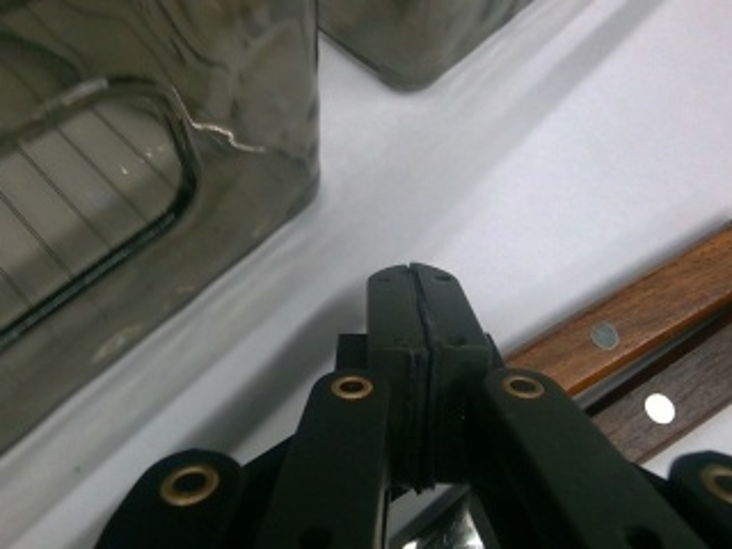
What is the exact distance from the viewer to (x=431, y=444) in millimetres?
75

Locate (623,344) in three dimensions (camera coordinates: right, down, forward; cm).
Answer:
(5.4, 1.5, 10.5)

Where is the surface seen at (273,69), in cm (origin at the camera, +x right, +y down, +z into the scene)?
(-1.5, -3.4, 8.2)

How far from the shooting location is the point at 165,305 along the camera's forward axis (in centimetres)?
10.6

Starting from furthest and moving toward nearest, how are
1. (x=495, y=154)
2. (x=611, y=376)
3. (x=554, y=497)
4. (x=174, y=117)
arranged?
(x=495, y=154), (x=611, y=376), (x=174, y=117), (x=554, y=497)

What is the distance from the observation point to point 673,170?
0.137 metres

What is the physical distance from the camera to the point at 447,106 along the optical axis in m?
0.142

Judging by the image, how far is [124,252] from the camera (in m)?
0.084

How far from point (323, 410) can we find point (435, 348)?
20mm

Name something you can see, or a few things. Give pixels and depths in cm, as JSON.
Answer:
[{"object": "lighter brown handle", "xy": [666, 300], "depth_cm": 11.0}]

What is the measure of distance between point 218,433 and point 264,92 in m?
0.068

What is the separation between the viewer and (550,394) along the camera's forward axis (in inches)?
2.61

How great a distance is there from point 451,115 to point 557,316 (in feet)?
0.208

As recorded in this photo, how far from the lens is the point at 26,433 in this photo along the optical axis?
99mm

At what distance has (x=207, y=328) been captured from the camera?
112 mm

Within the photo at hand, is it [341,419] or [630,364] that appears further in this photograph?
[630,364]

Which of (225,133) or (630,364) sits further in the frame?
(630,364)
